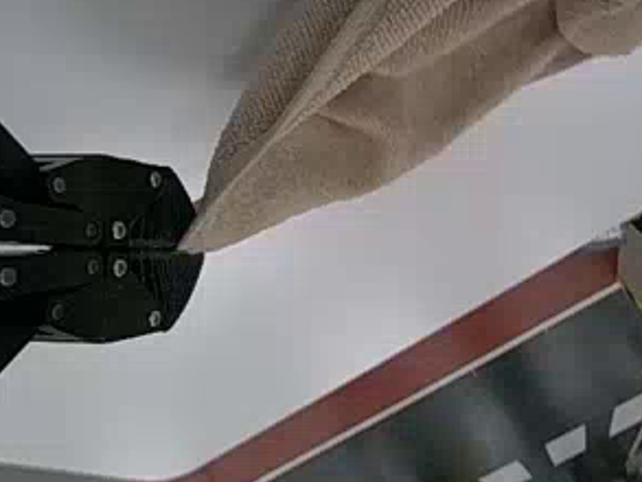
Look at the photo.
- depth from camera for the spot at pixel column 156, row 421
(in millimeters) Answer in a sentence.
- The depth of the spot at pixel column 156, row 421 is 454 millimeters.
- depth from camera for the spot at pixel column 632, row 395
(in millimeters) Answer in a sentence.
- The depth of the spot at pixel column 632, row 395 is 5294 millimeters.
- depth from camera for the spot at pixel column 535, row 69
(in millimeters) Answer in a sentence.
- The depth of the spot at pixel column 535, row 69 is 284 millimeters.
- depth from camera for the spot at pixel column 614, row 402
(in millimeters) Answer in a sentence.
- The depth of the spot at pixel column 614, row 402 is 5248 millimeters.
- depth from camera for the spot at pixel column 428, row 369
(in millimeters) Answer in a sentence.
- The depth of the spot at pixel column 428, row 369 is 2719 millimeters.
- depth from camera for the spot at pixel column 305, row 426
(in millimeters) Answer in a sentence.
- The depth of the spot at pixel column 305, row 426 is 2717 millimeters.
